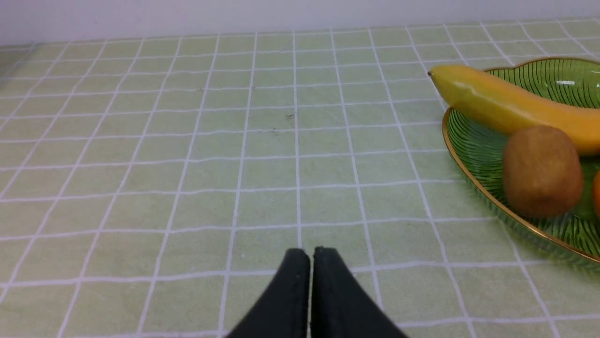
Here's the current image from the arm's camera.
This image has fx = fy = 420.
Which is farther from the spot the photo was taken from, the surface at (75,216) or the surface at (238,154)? surface at (238,154)
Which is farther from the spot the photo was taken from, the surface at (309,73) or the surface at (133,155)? surface at (309,73)
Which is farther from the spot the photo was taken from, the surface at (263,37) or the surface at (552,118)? surface at (263,37)
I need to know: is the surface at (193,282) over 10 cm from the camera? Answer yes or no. Yes
